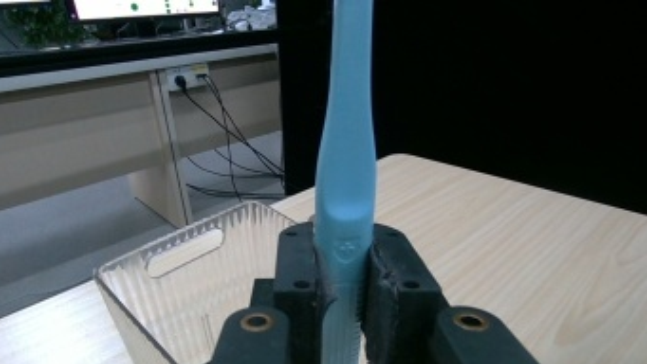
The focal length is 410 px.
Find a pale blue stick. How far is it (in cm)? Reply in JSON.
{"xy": [346, 165], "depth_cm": 8.3}
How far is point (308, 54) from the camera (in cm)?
135.5
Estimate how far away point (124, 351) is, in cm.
32.2
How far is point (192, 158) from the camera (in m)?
1.86
